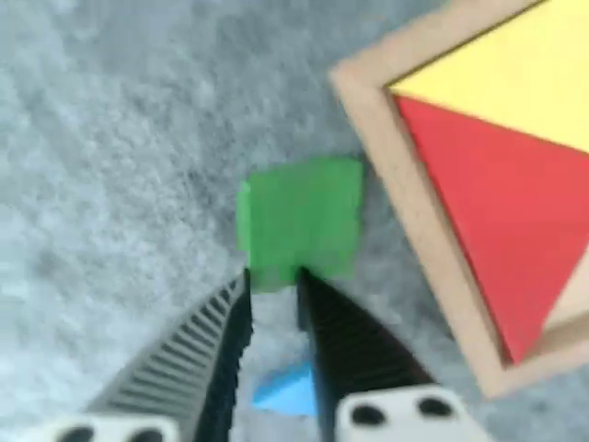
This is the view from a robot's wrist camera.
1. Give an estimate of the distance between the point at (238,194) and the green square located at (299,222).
Roughly 1.8 cm in a straight line.
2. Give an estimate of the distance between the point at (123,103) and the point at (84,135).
Roughly 1.5 cm in a straight line.
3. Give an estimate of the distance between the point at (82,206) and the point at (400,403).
Roughly 9.8 cm in a straight line.
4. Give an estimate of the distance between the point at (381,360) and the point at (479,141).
Roughly 6.0 cm in a straight line.
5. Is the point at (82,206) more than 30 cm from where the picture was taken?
No.
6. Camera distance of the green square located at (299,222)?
That's 11.2 cm.
